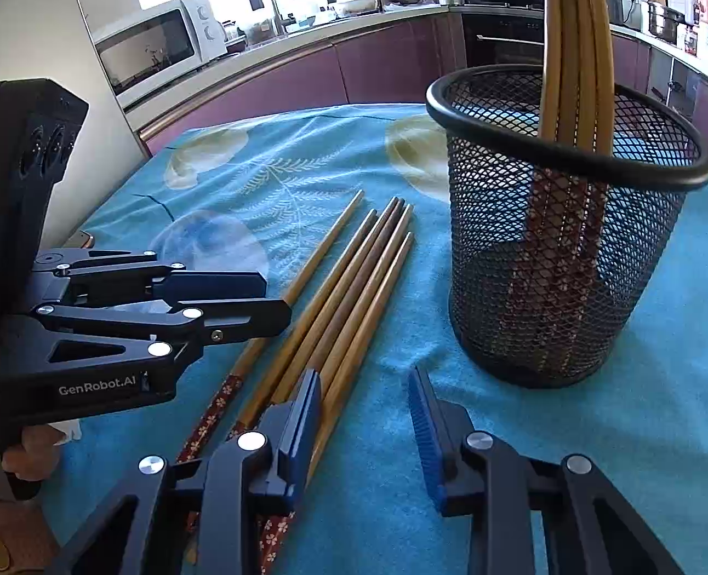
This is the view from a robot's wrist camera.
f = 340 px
Seen from the camera, which is farther off, the spot at pixel (x=97, y=424) or the spot at pixel (x=560, y=281)?
the spot at pixel (x=97, y=424)
Seen from the camera, which is farther off, the spot at pixel (x=129, y=219) or the spot at pixel (x=295, y=351)?
the spot at pixel (x=129, y=219)
Next, the distance between the spot at pixel (x=553, y=91) and the spot at pixel (x=560, y=281). (Unit: millimeters)
69 millimeters
Find the distance between the spot at pixel (x=410, y=519) and the camera. (Unit: millimeters)
91 millimeters
the depth at the spot at pixel (x=611, y=423)? (Unit: millimeters)
91 millimeters
